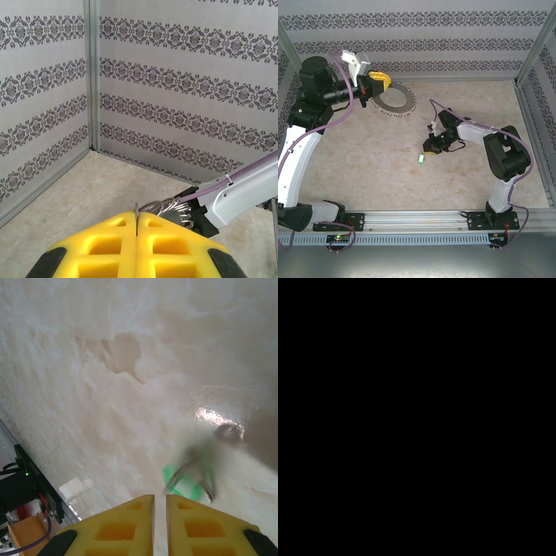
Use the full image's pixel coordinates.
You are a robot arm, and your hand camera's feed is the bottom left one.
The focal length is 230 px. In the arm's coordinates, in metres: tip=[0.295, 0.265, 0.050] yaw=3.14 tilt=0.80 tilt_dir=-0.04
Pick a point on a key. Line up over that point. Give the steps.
Key: pixel (176, 478)
Where the gripper would land: (213, 465)
Offset right in the picture: about -0.025 m
Offset up in the picture: about -0.022 m
Picture right, in the arm's axes = (cos(yaw), sin(yaw)) = (cos(3.14), sin(3.14)) = (-1.000, 0.002)
Picture up, in the arm's axes = (-sin(yaw), cos(yaw)) = (-0.002, -1.000)
Move = offset right * picture right + offset up * picture up = -0.025 * (-1.000, 0.002) + (-0.022) * (-0.002, -1.000) = (0.025, 0.022) m
Target = tip + move = (0.295, 0.265) + (0.025, 0.022) = (0.320, 0.287) m
Length of the move = sqrt(0.025^2 + 0.022^2) = 0.033 m
Lined up already (within 0.02 m)? 0.033 >= 0.02, so no
